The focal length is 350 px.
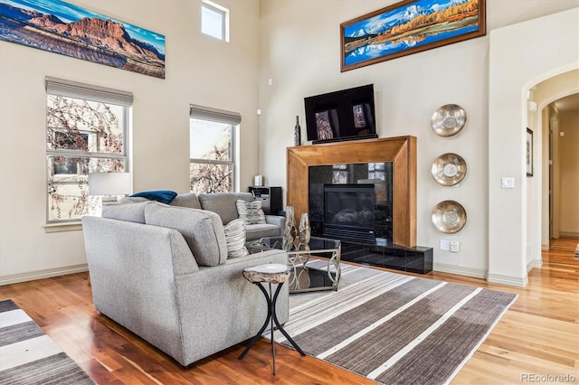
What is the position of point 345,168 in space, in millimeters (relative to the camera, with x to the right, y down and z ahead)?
(832, -358, 5188)

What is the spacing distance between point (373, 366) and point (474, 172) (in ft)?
9.66

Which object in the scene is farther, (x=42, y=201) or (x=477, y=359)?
(x=42, y=201)

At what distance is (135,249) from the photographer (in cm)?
226

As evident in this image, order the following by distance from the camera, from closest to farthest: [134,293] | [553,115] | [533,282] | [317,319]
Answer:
[134,293] < [317,319] < [533,282] < [553,115]

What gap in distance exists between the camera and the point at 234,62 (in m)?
6.25

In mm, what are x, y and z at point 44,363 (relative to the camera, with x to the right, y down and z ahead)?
(-1488, 1042, 2109)

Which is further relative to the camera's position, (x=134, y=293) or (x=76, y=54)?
(x=76, y=54)

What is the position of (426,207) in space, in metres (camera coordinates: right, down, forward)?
(1.77, 0.19, 4.48)

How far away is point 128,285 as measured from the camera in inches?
94.0

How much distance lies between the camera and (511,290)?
11.6 ft

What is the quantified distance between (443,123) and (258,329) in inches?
132

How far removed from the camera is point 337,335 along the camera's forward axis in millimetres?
2473

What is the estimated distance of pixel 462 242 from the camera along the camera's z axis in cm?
420

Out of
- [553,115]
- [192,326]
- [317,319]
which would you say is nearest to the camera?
[192,326]

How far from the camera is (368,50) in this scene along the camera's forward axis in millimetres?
5059

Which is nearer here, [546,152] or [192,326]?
[192,326]

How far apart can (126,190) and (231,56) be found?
3374mm

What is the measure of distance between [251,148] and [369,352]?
487 centimetres

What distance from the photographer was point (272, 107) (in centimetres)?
645

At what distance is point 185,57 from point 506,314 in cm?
535

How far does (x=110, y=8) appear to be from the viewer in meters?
4.63

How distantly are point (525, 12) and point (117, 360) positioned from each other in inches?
195
